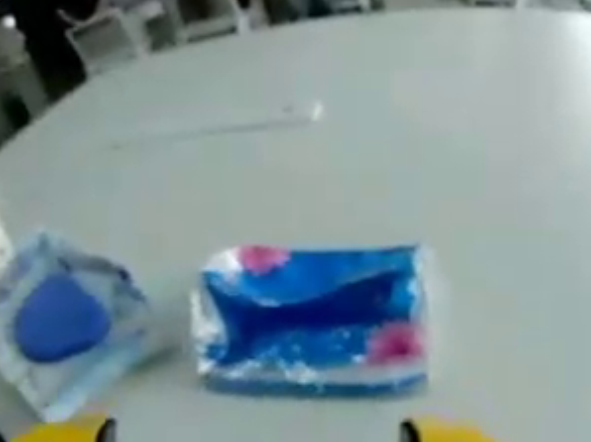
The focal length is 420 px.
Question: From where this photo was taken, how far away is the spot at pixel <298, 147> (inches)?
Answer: about 17.4 inches

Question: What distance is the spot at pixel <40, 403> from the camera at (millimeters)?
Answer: about 222 millimeters

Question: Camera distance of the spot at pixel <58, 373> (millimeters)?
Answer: about 245 millimeters

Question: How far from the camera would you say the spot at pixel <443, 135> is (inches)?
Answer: about 16.0 inches

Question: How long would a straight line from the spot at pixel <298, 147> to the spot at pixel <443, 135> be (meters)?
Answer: about 0.153 meters

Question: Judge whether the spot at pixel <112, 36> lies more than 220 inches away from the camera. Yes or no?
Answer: no

